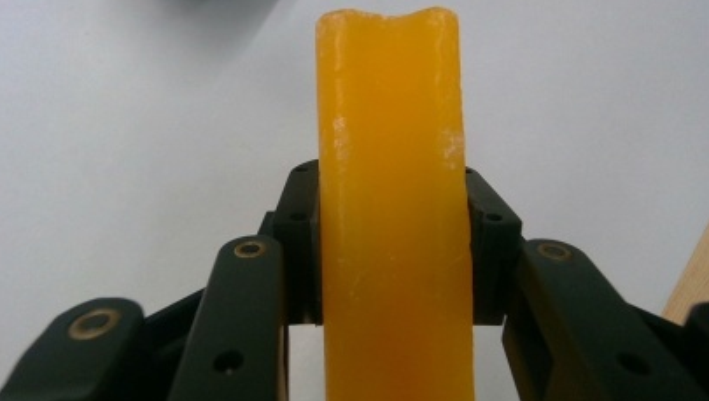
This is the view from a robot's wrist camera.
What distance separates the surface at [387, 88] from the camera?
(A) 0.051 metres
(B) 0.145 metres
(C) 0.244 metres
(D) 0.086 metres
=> D
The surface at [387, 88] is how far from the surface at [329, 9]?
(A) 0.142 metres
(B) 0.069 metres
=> A
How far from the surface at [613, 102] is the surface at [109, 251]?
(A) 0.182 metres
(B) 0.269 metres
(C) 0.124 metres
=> B
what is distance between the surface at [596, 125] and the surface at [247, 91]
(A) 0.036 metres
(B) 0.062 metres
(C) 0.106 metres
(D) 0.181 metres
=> D
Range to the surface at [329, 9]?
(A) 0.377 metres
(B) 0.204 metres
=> B
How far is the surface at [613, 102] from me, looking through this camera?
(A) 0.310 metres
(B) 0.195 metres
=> B
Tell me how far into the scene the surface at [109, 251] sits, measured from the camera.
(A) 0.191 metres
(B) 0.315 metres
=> A
